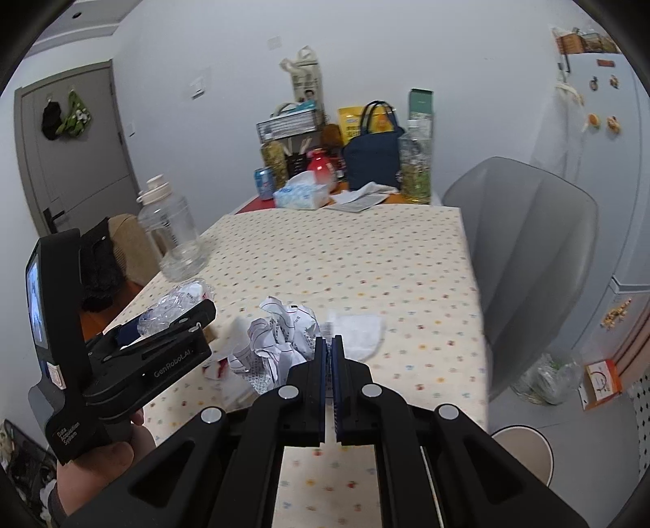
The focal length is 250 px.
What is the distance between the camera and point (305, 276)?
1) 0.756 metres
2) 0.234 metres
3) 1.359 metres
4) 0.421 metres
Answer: 4
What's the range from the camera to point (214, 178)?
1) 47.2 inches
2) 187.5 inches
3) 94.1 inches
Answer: 1
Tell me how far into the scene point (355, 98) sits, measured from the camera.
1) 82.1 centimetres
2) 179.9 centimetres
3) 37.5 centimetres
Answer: 1
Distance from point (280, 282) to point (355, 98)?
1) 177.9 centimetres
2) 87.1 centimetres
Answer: 2
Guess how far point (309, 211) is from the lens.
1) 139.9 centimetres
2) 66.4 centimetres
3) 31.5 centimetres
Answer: 2
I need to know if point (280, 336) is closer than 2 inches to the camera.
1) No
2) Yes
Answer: 1
